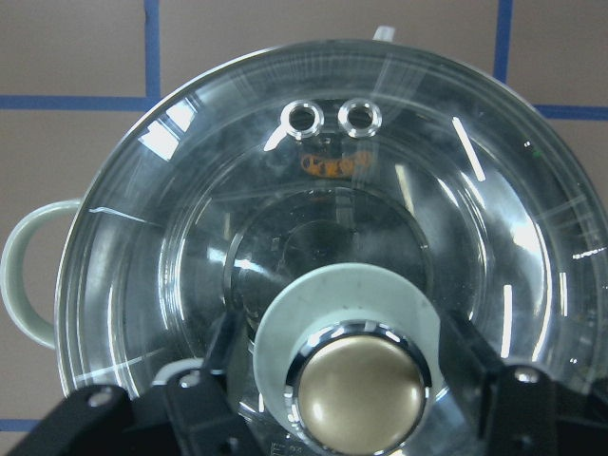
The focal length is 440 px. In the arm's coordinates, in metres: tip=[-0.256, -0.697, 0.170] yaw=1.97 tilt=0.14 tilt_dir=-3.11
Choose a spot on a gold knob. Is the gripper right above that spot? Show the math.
Gold knob: at (359, 383)
Where the gripper would land: (343, 334)
Error right in the image ≈ 0.002 m
Error up in the image ≈ -0.005 m
Image right, in the arm's axes = (cos(yaw), sin(yaw)) = (cos(1.97), sin(1.97)) = (-0.389, 0.921)
Image up, in the arm's axes = (-sin(yaw), cos(yaw)) = (-0.921, -0.389)
Move = error right * image right + error up * image up = 0.002 * (-0.389, 0.921) + (-0.005) * (-0.921, -0.389) = (0.004, 0.004) m
Target = tip + move = (-0.256, -0.697) + (0.004, 0.004) = (-0.252, -0.693) m
Distance to move = sqrt(0.004^2 + 0.004^2) = 0.006 m
Lined up (within 0.02 m)? 0.006 < 0.02, so yes
